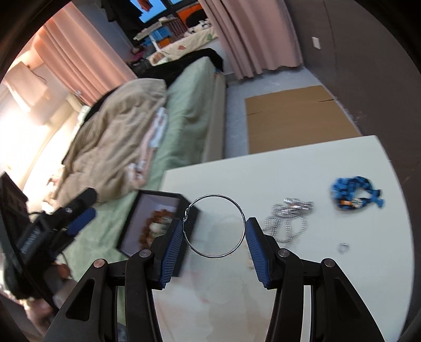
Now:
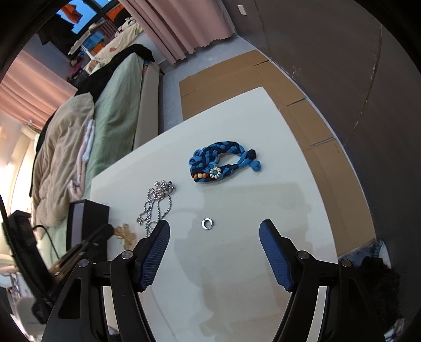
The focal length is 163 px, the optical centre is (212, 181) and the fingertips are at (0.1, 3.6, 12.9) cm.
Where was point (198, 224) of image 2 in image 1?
[335, 247]
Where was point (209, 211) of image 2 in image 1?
[346, 236]
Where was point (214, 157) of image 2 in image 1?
[355, 189]
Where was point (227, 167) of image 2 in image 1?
[365, 200]
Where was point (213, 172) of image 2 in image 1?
[355, 202]
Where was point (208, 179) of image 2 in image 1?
[350, 207]
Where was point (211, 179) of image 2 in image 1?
[352, 208]
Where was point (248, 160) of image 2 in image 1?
[376, 197]
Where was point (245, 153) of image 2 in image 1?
[375, 191]
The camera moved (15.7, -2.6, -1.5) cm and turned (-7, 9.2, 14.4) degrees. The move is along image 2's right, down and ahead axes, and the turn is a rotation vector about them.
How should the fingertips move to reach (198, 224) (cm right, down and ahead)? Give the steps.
In image 1: (335, 247)
Lens distortion: too large to triangulate
Depth ≈ 19.2 cm
Right of the camera = (x - centre x) * depth / focal length = (198 - 212) * 19.2 / 163 = -1.6 cm
Down from the camera = (y - centre y) * depth / focal length = (224 - 181) * 19.2 / 163 = 5.1 cm
Offset = (right, down, depth) - fingertips = (-1.6, 5.1, 19.2) - (0.1, 3.6, 12.9) = (-1.7, 1.5, 6.3) cm
If I closed now, would that point be between the fingertips? no
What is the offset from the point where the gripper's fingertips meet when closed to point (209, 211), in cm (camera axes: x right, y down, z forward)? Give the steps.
In image 1: (346, 236)
Lens distortion: too large to triangulate
Depth ≈ 19.1 cm
Right of the camera = (x - centre x) * depth / focal length = (209 - 212) * 19.1 / 163 = -0.4 cm
Down from the camera = (y - centre y) * depth / focal length = (211 - 181) * 19.1 / 163 = 3.5 cm
Offset = (right, down, depth) - fingertips = (-0.4, 3.5, 19.1) - (0.1, 3.6, 12.9) = (-0.5, -0.1, 6.2) cm
If I closed now, would that point be between the fingertips? no
